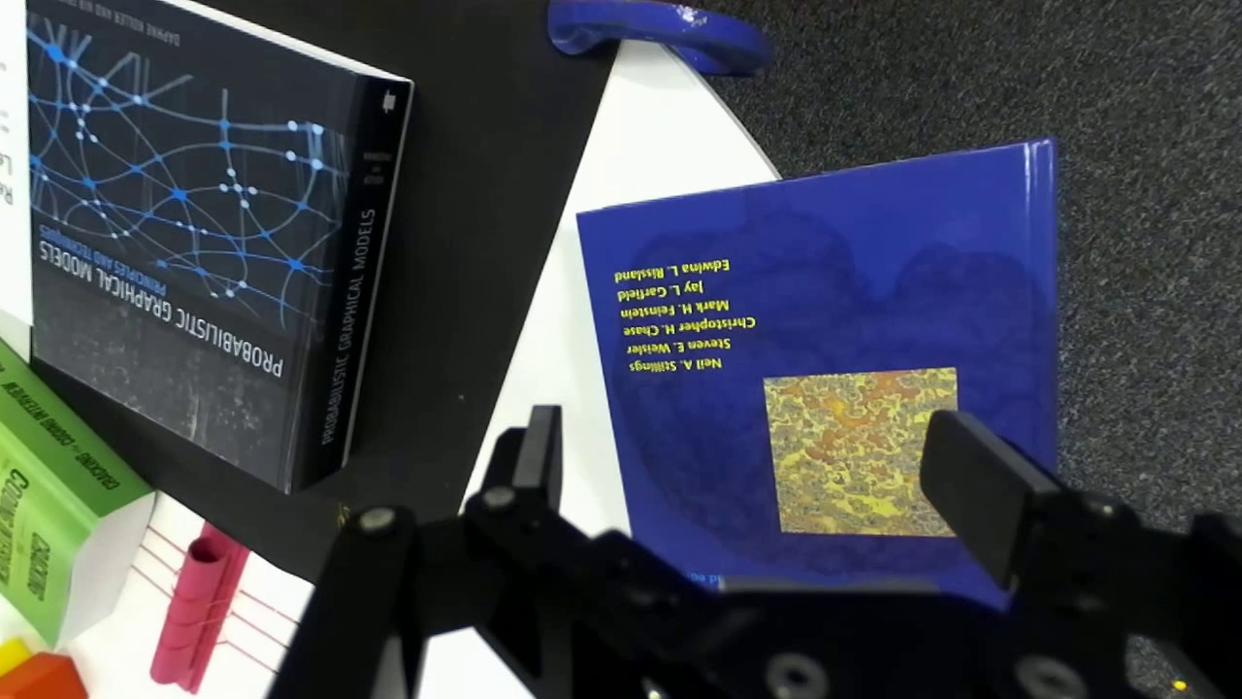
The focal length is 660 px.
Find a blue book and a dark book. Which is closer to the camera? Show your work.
Blue book: at (826, 319), depth: about 27.0 cm
Dark book: at (195, 223), depth: about 35.1 cm
Compare the depths: 27.0 < 35.1
Answer: blue book
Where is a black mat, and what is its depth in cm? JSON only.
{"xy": [476, 291], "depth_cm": 36.3}
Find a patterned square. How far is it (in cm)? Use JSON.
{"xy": [863, 455], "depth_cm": 27.9}
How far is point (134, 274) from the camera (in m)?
0.377
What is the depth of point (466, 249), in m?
0.358
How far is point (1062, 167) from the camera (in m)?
0.898
